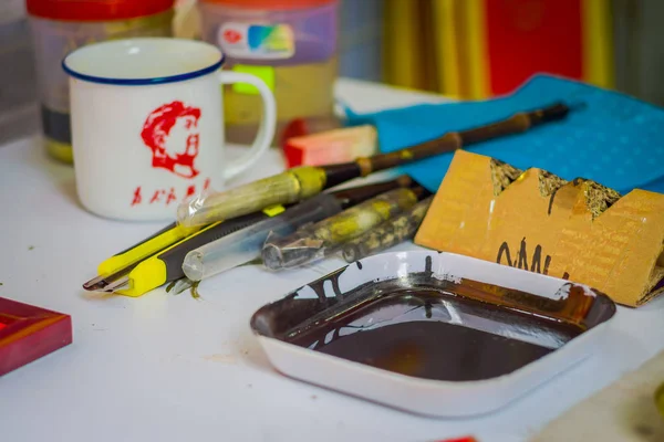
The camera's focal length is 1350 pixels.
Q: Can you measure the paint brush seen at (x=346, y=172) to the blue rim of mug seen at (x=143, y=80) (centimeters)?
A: 12.3 centimeters.
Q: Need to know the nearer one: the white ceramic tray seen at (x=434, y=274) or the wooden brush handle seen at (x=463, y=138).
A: The white ceramic tray.
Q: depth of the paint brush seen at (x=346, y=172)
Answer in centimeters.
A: 73.2 centimeters.
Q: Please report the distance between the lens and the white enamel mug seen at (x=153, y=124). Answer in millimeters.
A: 693 millimeters.
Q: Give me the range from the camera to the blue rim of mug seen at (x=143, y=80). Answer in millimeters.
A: 684 millimeters.
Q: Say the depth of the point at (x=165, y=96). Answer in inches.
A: 27.2 inches.
